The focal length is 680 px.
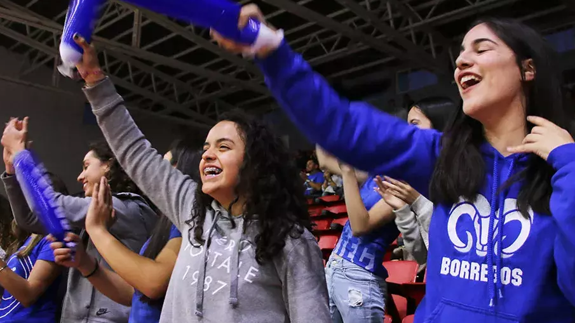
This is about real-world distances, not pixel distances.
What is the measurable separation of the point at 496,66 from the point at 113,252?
1093 millimetres

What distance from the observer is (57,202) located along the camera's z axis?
7.33 ft

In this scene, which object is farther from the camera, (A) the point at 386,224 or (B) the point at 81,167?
(B) the point at 81,167

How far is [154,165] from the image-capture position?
1848 mm

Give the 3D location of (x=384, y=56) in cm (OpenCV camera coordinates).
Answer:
(195, -213, 1372)

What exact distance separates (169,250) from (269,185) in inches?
16.0

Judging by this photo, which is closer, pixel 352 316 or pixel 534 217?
pixel 534 217

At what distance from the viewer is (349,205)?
8.18ft

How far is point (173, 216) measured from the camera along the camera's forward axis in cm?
184

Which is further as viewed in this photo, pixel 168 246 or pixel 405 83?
pixel 405 83

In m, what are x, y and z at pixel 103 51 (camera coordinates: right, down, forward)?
(-3.52, -2.12, 13.22)

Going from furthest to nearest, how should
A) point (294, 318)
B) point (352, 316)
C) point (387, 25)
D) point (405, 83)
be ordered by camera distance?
point (405, 83)
point (387, 25)
point (352, 316)
point (294, 318)

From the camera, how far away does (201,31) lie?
1264cm

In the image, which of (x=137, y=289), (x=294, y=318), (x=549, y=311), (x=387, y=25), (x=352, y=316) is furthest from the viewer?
(x=387, y=25)

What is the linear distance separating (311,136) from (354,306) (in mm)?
1353

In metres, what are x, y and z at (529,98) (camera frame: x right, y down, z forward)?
(0.46, -0.12, 1.28)

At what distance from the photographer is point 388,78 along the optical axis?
14.3 metres

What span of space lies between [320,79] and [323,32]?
38.6 feet

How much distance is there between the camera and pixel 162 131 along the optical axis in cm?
1695

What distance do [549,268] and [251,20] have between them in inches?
25.0

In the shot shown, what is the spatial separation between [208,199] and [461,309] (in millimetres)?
847

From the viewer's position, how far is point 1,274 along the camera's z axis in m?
2.38

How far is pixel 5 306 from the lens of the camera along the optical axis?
250cm
